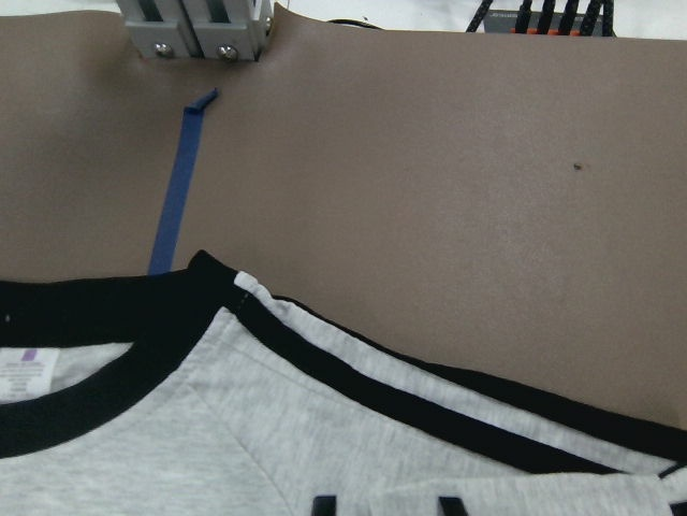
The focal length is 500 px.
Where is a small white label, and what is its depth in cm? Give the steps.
Position in the image: (27, 368)
Edges: (29, 348), (29, 398)
Size in the image = 398 - 348 = 50 px
Actual size ≈ 2.0 cm
Depth = focal length * actual size / size in the image = 500 * 2.0 / 50 = 20.0 cm
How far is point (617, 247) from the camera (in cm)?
21.8
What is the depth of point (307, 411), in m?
0.194
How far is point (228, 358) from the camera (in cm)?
20.2
